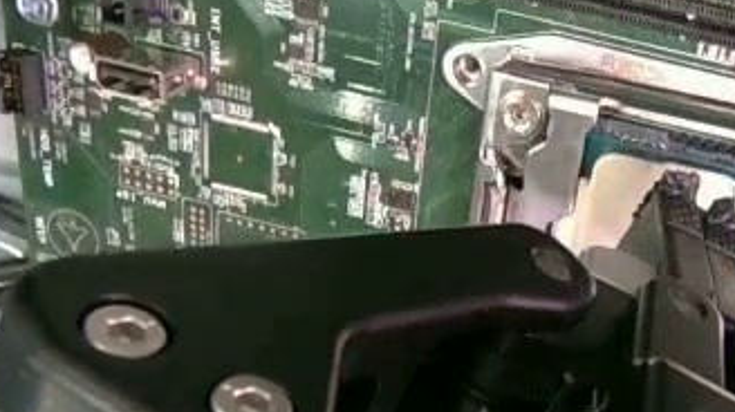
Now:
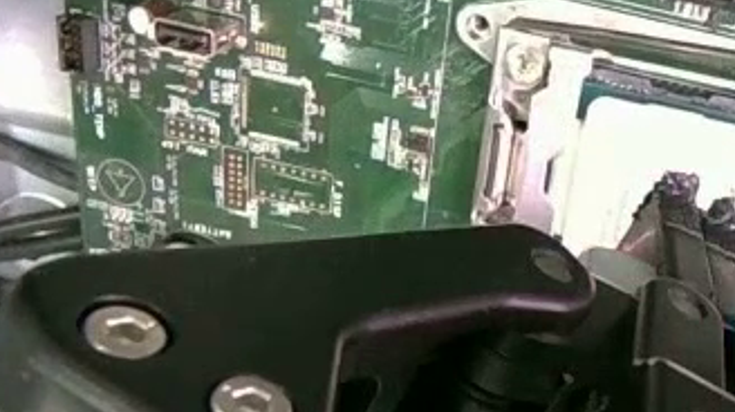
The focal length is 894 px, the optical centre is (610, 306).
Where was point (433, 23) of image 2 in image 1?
[417, 64]
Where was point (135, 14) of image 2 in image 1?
[76, 52]
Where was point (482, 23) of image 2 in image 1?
[473, 65]
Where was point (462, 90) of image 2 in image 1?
[450, 141]
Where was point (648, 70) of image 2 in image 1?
[665, 122]
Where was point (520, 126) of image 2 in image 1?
[515, 184]
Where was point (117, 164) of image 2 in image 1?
[68, 215]
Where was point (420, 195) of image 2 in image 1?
hidden
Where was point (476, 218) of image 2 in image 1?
hidden
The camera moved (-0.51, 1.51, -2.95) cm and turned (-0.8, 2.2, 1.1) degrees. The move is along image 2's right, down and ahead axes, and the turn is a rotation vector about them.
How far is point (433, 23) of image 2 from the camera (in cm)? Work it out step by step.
In image 1: (417, 64)
Lens distortion: small
Without the rotation = (417, 64) rotated by (0.8, -2.2, -1.1) degrees = (375, 52)
Shift in x = 375 − 433 = -58 px
Pixels from centre = 375 − 610 = -235 px
Depth = (focal length × move right − pixels from centre × move ahead) / shift = (894 × (-0.51) − (-235) × (-2.95)) / (-58) = (-455.94 − 693.25) / (-58) = -1149.19 / (-58) = 19.8 cm
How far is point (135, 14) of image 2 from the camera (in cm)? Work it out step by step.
In image 1: (76, 52)
Lens distortion: too large to triangulate
Estimated depth ≈ 19.1 cm
